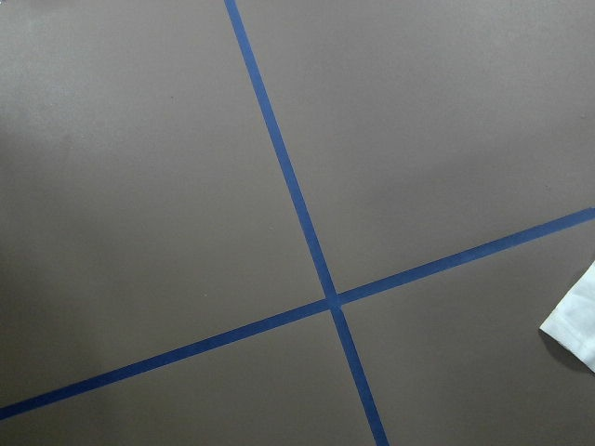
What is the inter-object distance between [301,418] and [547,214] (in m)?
0.269

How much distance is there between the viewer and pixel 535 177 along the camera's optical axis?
371mm

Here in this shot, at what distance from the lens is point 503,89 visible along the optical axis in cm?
38.4

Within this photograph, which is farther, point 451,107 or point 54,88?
point 54,88

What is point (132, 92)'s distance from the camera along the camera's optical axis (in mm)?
418

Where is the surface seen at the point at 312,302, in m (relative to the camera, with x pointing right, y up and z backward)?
(0.013, -0.067, -0.374)

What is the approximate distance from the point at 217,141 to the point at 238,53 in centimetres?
8.9

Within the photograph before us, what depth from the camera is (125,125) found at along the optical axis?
41.3 centimetres

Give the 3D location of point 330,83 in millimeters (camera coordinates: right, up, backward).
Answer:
(30, 132, -400)

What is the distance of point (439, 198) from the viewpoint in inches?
14.80

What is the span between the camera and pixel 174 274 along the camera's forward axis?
389 mm

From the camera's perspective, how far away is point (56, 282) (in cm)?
39.8

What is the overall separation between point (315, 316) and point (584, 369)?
0.722 ft

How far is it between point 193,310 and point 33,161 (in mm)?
217

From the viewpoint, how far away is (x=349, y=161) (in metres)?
0.388

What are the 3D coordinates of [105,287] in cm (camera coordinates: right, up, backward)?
(-17.5, -5.6, -39.3)

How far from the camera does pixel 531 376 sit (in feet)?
1.146

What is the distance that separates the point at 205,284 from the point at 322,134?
0.562 ft

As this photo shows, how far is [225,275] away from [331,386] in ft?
0.430

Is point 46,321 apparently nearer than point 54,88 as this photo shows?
Yes
